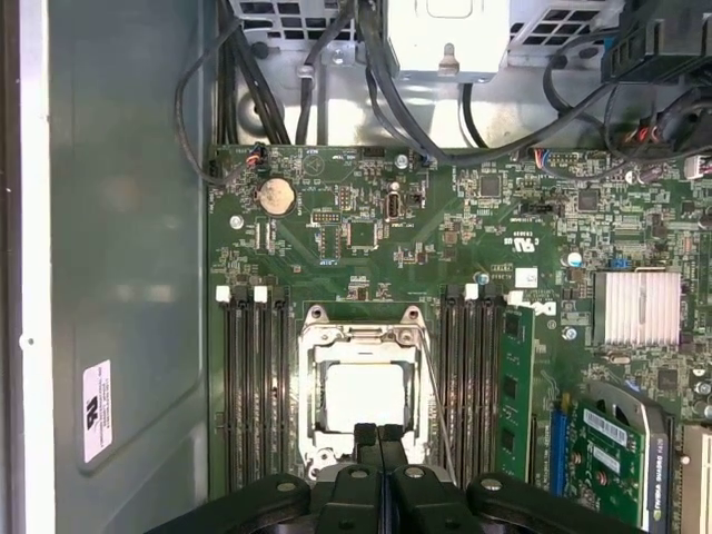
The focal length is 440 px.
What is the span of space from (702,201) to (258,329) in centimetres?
27.1

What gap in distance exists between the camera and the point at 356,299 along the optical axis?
0.256 meters

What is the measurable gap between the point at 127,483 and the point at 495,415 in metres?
0.190

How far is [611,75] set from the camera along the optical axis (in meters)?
0.205

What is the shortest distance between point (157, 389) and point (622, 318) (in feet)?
0.811

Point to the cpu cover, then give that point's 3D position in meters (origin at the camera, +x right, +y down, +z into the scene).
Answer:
(304, 389), at (-0.028, 0.068, 0.255)

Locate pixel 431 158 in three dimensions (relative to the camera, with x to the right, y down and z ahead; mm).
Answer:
(45, -65, 253)

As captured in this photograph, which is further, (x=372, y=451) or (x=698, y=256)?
(x=698, y=256)

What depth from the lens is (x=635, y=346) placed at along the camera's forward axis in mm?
259

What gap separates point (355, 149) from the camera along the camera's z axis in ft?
0.830

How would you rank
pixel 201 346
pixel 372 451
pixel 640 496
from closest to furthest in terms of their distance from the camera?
pixel 372 451 < pixel 640 496 < pixel 201 346

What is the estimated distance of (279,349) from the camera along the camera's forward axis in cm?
25.3

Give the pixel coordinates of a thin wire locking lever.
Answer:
(437, 401)

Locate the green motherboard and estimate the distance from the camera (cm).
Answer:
[367, 211], 25.4 cm

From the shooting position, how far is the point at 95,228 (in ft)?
0.467

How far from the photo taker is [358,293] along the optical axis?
255mm

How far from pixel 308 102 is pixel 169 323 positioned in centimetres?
15.1

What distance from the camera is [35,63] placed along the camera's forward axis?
103mm

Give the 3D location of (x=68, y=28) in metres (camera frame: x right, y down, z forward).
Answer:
(-0.082, -0.070, 0.125)

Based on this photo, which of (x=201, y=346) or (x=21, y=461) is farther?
(x=201, y=346)
